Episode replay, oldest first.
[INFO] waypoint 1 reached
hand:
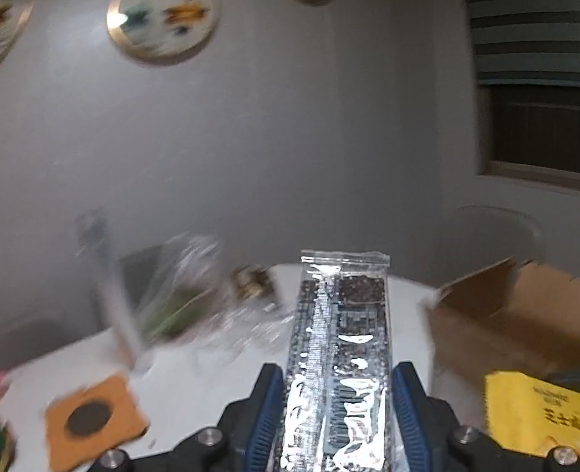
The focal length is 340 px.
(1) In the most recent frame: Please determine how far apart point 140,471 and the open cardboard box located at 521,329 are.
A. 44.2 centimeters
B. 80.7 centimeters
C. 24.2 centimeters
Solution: A. 44.2 centimeters
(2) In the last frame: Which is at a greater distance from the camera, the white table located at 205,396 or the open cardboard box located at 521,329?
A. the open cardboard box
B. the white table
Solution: B. the white table
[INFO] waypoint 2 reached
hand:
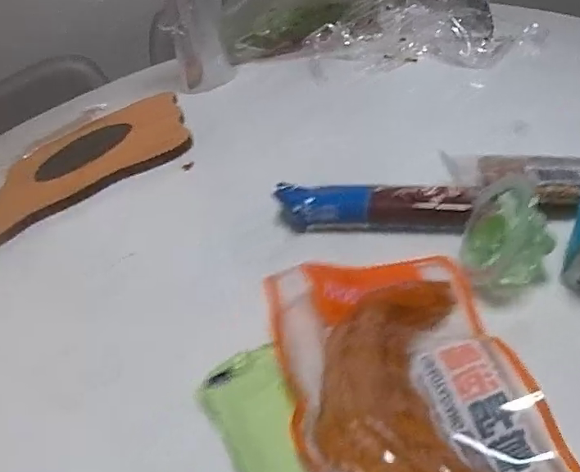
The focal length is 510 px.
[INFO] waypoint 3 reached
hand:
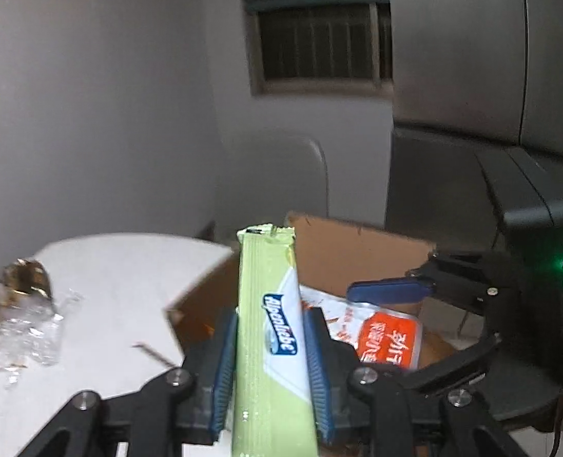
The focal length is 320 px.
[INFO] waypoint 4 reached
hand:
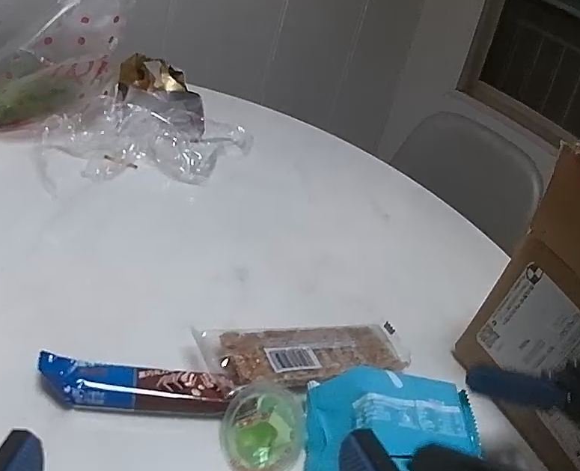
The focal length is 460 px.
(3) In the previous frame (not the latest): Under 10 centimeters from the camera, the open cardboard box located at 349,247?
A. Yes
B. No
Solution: B. No
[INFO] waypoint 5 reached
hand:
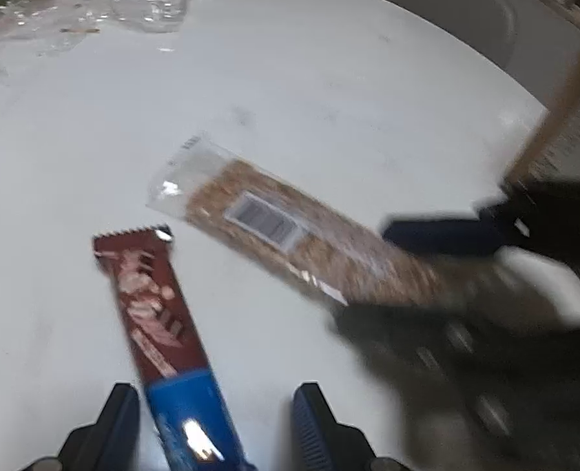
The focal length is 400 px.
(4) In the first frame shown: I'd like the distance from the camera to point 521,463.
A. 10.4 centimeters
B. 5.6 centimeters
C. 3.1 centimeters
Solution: B. 5.6 centimeters
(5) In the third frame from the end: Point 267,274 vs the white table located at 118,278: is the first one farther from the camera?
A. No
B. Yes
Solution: A. No
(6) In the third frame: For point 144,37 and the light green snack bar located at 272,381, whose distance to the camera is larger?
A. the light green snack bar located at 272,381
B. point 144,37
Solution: B. point 144,37
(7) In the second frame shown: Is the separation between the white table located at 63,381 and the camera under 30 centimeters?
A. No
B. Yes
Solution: B. Yes
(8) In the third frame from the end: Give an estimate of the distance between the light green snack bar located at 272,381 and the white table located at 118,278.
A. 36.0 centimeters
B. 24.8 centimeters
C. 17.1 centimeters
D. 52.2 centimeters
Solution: D. 52.2 centimeters
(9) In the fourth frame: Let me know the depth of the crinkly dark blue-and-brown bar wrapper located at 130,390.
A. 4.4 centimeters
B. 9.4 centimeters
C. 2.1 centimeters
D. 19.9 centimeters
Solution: D. 19.9 centimeters
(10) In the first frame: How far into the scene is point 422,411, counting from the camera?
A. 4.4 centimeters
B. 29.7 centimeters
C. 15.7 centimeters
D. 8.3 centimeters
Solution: D. 8.3 centimeters
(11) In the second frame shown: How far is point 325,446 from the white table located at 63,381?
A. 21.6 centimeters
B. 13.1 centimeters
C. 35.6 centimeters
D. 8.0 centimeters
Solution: B. 13.1 centimeters
